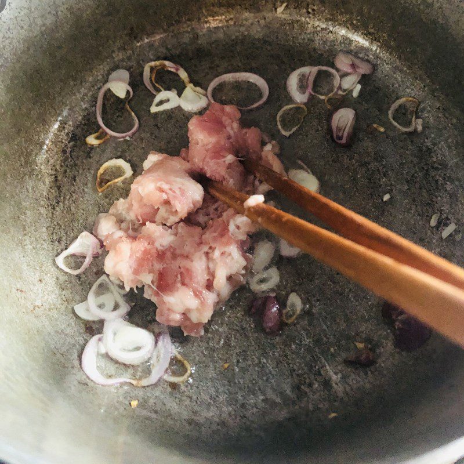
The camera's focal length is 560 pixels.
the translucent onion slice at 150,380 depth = 25.3 centimetres.
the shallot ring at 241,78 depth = 27.8 centimetres.
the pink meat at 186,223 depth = 25.7 centimetres.
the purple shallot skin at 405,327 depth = 24.7 centimetres.
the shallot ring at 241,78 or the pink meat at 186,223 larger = The pink meat.
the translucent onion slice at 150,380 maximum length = 4.0 centimetres.
